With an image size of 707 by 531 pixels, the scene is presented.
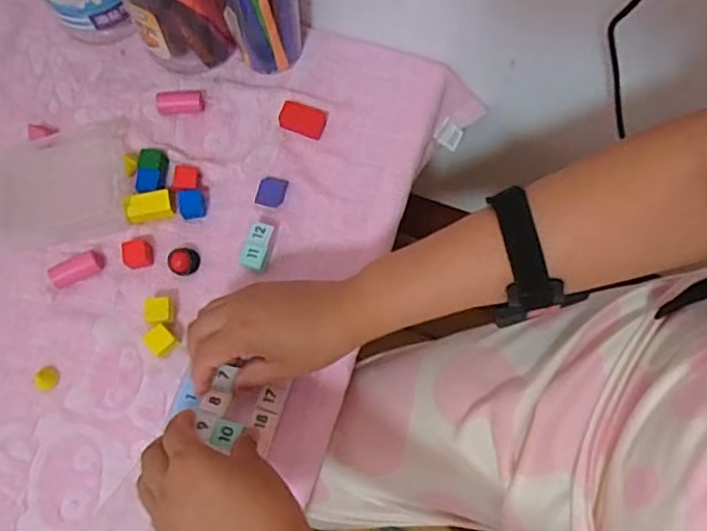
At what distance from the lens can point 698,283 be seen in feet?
1.42

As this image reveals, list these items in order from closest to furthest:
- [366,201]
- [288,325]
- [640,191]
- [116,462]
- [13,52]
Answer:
[640,191]
[288,325]
[116,462]
[366,201]
[13,52]

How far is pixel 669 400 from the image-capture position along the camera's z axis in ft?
1.22

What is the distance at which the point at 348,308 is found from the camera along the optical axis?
435 mm

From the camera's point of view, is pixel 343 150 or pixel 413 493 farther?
pixel 343 150

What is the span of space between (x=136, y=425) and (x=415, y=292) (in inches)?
10.76

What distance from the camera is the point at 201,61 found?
0.63 metres

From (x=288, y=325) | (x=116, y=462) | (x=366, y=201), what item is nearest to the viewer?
(x=288, y=325)

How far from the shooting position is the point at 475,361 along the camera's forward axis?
505 millimetres

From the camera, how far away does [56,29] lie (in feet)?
2.13

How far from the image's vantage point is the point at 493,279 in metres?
0.41

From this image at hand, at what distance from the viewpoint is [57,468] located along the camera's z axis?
515mm

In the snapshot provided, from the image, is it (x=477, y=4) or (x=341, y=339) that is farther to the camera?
(x=477, y=4)

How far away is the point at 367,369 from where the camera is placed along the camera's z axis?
56.3 centimetres

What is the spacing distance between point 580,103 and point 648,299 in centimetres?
24.4

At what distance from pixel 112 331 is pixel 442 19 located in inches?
16.49

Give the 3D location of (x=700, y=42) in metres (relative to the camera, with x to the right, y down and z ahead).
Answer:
(0.272, -0.175, 0.483)

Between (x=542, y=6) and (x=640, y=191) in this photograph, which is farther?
(x=542, y=6)

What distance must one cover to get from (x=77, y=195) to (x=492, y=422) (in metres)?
0.42

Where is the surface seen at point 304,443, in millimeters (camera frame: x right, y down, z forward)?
(-41, 149, 515)

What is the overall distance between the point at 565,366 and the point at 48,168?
1.637ft

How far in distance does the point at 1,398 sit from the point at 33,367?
3.7 cm

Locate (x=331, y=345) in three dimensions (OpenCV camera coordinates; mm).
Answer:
(-16, 57, 435)
